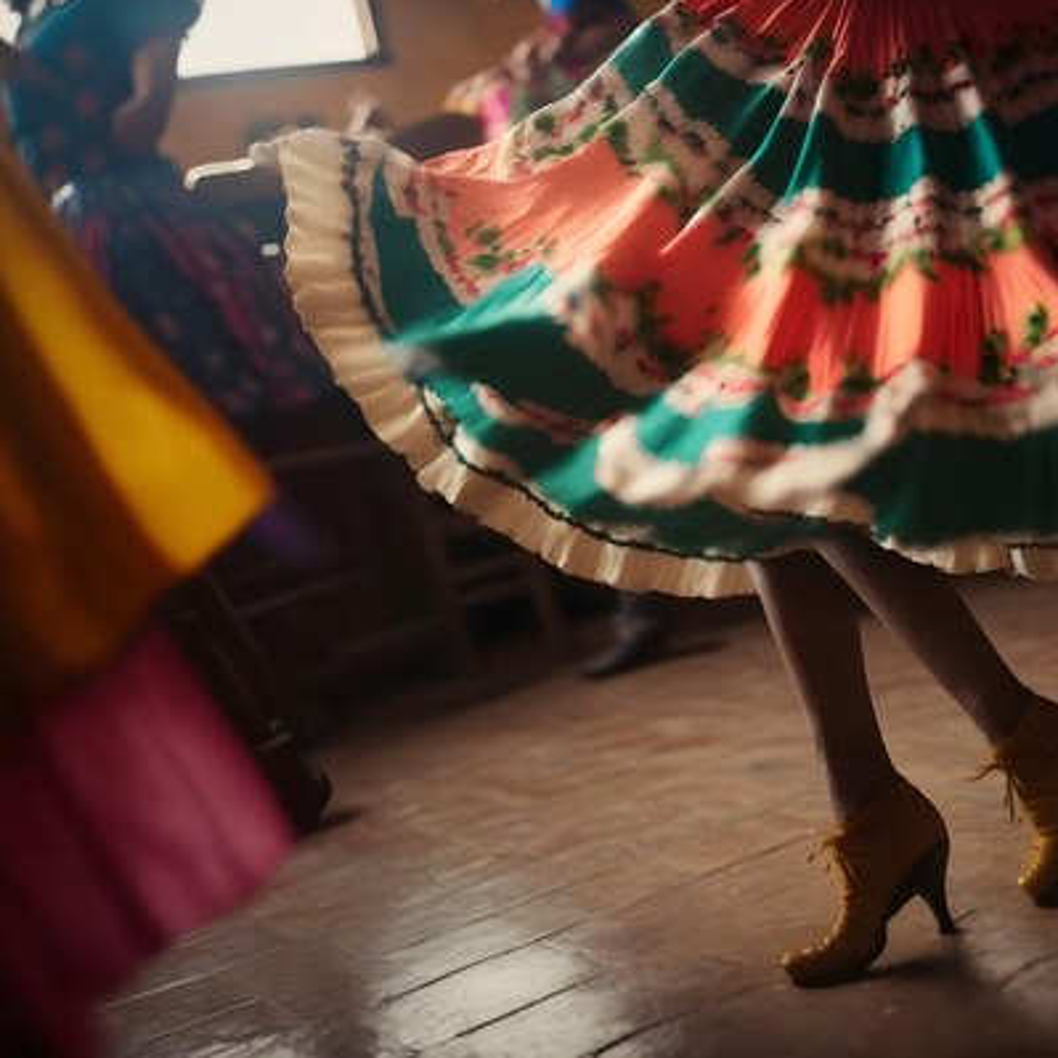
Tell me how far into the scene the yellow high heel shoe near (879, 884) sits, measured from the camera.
It's 1.54 m away.
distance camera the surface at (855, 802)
1.57 m or so.
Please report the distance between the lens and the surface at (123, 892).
About 1.19 m.
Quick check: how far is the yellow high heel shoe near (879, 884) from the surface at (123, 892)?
About 0.65 m.
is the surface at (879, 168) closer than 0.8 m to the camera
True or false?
False
